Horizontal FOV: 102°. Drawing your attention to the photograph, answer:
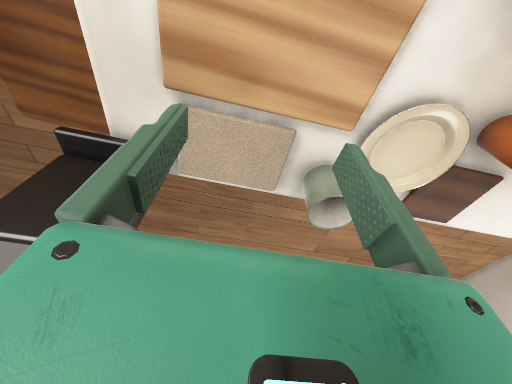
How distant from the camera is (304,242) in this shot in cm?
174.3

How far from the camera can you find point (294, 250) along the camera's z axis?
1.83 meters

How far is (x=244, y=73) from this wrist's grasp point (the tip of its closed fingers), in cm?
15.1

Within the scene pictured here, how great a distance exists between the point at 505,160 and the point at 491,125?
52 mm

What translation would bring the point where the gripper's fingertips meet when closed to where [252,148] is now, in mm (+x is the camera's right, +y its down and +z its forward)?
(-12, -30, 171)

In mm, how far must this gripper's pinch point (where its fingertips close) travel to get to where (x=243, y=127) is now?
161

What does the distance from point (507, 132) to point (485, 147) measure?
2.9cm

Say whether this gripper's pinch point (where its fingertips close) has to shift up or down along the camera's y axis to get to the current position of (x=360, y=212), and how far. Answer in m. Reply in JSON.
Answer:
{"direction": "down", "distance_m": 0.046}

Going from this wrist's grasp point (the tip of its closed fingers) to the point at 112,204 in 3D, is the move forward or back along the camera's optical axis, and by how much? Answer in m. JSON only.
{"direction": "back", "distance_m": 0.071}

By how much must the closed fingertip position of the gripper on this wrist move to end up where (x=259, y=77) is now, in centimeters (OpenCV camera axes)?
(-0.3, -10.2, 10.8)

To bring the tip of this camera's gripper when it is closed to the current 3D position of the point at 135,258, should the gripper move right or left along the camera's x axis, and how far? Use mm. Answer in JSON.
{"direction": "left", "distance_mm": 32}

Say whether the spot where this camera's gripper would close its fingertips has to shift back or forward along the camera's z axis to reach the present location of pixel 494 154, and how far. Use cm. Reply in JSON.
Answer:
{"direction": "forward", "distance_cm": 13.6}

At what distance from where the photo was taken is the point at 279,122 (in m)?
0.30

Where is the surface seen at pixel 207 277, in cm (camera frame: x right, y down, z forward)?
(-1.0, 1.8, 4.3)

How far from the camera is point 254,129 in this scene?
0.961 ft

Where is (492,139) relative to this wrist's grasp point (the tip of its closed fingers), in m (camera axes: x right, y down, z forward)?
(0.307, -0.035, 0.135)

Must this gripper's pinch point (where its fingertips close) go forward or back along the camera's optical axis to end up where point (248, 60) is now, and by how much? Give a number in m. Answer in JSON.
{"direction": "forward", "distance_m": 0.096}

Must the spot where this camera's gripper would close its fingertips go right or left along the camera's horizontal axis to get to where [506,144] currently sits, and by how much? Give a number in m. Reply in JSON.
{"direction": "right", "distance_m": 0.307}

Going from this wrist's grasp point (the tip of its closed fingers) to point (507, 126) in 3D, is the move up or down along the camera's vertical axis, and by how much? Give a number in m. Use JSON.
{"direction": "up", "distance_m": 0.049}

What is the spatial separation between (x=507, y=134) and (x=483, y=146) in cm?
3.1
